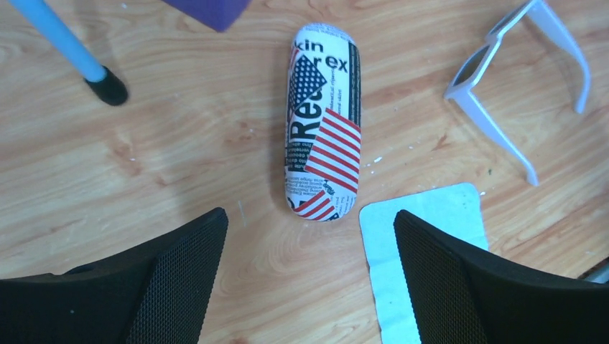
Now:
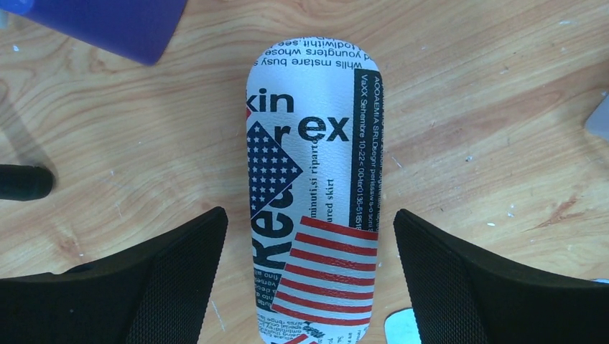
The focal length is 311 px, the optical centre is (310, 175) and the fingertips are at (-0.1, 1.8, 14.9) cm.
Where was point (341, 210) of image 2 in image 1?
[345, 109]
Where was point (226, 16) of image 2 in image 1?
[269, 15]
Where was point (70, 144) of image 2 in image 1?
[147, 72]
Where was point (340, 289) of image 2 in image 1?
[346, 160]
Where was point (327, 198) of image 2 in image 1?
[338, 100]
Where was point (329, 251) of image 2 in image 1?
[339, 132]
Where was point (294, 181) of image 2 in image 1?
[323, 86]
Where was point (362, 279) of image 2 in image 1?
[356, 157]
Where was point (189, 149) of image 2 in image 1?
[238, 85]
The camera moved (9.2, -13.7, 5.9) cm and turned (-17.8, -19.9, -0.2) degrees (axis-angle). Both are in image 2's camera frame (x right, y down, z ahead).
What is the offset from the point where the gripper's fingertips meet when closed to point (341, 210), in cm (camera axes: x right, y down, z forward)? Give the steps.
Match in image 1: (345, 109)
Lens distortion: small
Corrected for the turn = (345, 109) rotated by (17.8, 19.9, 0.2) degrees = (479, -19)
Parallax in y = -19 - 210 = -229 px
Pixels from centre = -19 - 175 = -194 px
Depth = (focal length · move down - pixels from centre · move ahead) / parallax = (311 · (-13.7) - (-194) · 5.9) / (-229) = (-4260.7 - (-1144.6)) / (-229) = -3116.1 / (-229) = 13.6 cm
Right of the camera = (x - centre x) · depth / focal length = (341 - 310) · 13.6 / 311 = 1.4 cm
Down from the camera = (y - centre y) · depth / focal length = (210 - 175) · 13.6 / 311 = 1.5 cm
Offset = (right, down, depth) - fingertips = (1.4, 1.5, 13.6) - (-0.1, 1.8, 14.9) = (1.5, -0.3, -1.3) cm
Between the fingers? maybe
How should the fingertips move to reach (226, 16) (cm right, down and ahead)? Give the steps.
Match in image 1: (269, 15)
Lens distortion: small
Corrected for the turn = (269, 15) rotated by (17.8, 19.9, 0.2) degrees = (384, -141)
Parallax in x = 384 - 226 = 158 px
Pixels from centre = 384 - 310 = 74 px
Depth = (focal length · move right - pixels from centre · move ahead) / parallax = (311 · 9.2 - 74 · 5.9) / 158 = (2861.2 - 436.6) / 158 = 2424.6 / 158 = 15.3 cm
Right of the camera = (x - centre x) · depth / focal length = (226 - 310) · 15.3 / 311 = -4.1 cm
Down from the camera = (y - centre y) · depth / focal length = (16 - 175) · 15.3 / 311 = -7.8 cm
Offset = (right, down, depth) - fingertips = (-4.1, -7.8, 15.3) - (-0.1, 1.8, 14.9) = (-4.0, -9.6, 0.4) cm
Between the fingers? no
